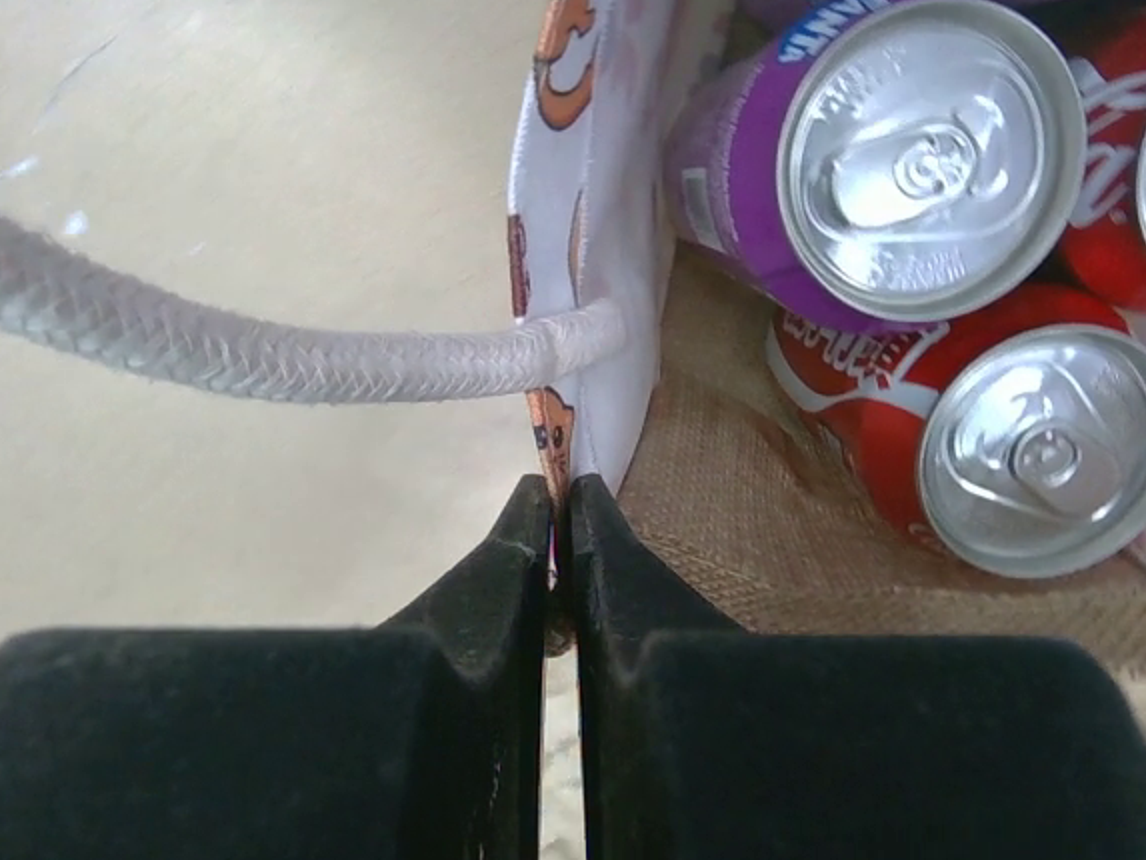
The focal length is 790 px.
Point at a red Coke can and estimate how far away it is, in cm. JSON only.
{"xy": [1117, 253], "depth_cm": 14.6}
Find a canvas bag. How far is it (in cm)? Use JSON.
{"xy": [735, 495], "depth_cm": 19.0}
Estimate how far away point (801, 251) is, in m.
0.137
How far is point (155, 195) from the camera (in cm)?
24.8
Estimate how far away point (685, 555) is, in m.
0.169
